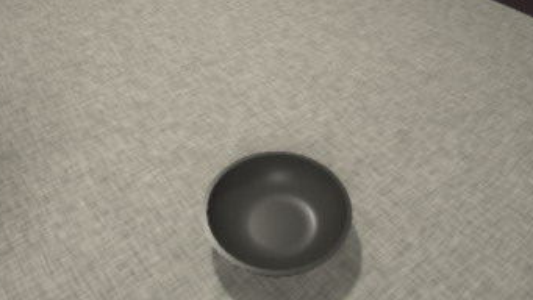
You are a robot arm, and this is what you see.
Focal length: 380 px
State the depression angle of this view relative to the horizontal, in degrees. 46
